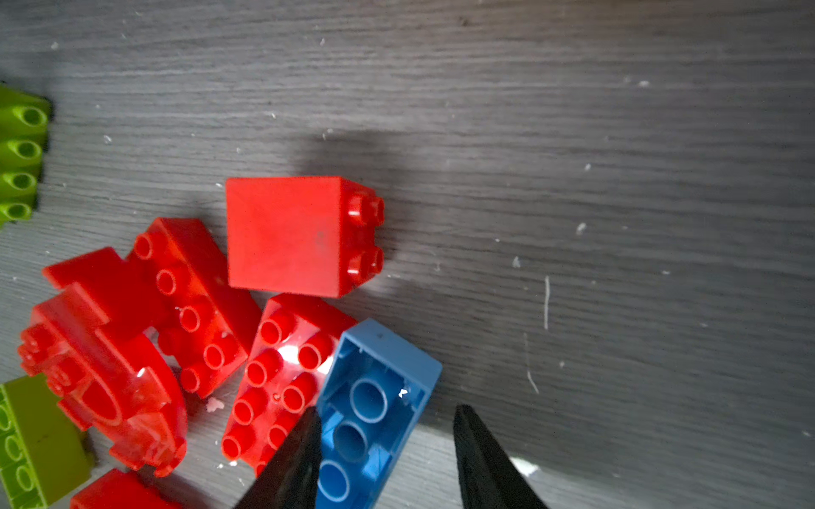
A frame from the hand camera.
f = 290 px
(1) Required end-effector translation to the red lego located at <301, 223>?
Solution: Left by 2.7 centimetres, up by 6.0 centimetres and forward by 1.2 centimetres.
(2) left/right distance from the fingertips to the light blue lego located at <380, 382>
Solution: Left by 0.5 centimetres.
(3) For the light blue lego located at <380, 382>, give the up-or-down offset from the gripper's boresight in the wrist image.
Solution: Up by 1.5 centimetres.
